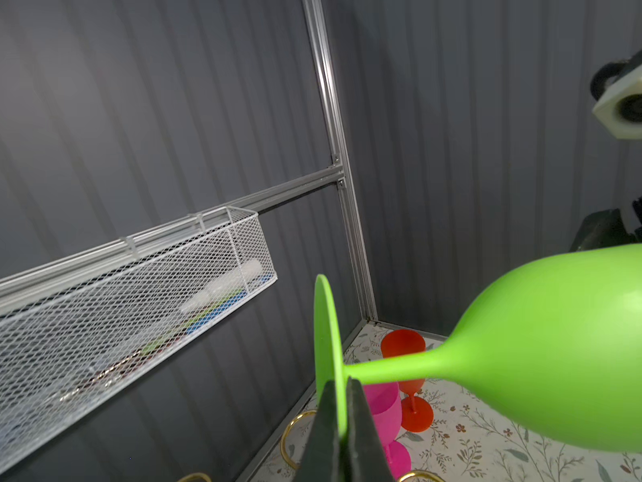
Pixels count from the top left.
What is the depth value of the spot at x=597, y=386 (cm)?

7.7

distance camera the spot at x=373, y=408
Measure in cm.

46.5

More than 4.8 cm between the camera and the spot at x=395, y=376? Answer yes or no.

yes

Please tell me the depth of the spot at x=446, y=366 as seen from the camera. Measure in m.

0.101

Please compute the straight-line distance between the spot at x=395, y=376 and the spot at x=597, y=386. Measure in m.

0.063

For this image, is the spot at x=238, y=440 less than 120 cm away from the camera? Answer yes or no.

yes

